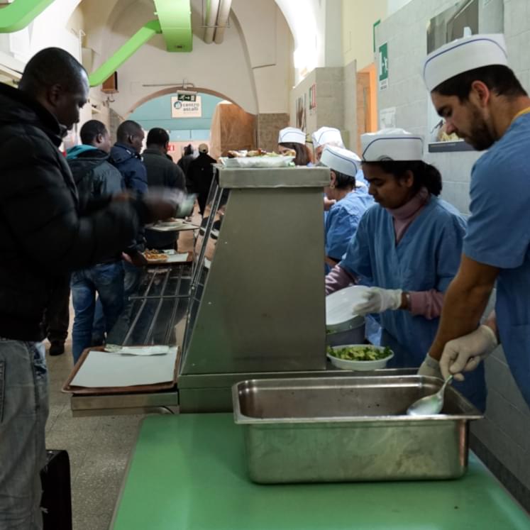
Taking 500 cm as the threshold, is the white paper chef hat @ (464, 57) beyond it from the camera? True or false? False.
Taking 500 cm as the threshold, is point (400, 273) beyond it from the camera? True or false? False.
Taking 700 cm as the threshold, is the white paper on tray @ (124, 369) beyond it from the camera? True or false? False.
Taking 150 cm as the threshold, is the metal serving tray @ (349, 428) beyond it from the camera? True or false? True.
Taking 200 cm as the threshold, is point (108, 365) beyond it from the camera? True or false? True.
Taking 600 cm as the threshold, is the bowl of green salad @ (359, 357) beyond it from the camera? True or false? False.
